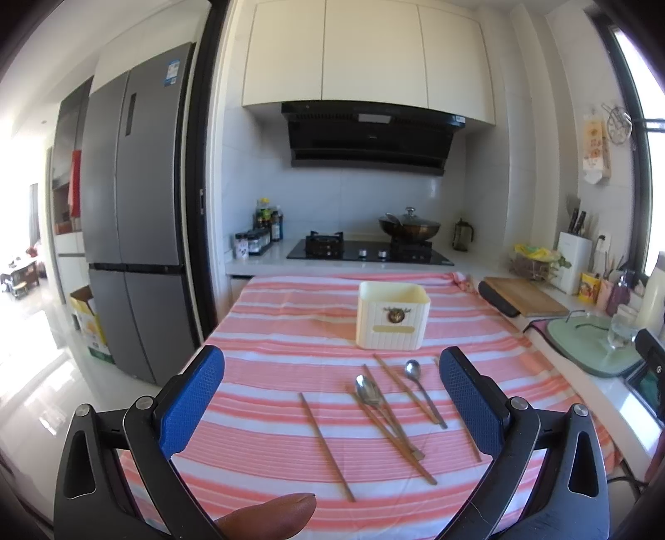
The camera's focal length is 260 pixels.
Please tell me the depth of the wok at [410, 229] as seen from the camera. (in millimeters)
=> 1111mm.
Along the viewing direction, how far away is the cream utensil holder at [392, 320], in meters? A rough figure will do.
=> 0.54m.
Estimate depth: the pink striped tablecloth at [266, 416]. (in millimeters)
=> 375mm.
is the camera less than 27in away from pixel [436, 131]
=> No.
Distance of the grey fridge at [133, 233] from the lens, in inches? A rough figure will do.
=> 37in.
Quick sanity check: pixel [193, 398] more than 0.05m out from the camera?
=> Yes.
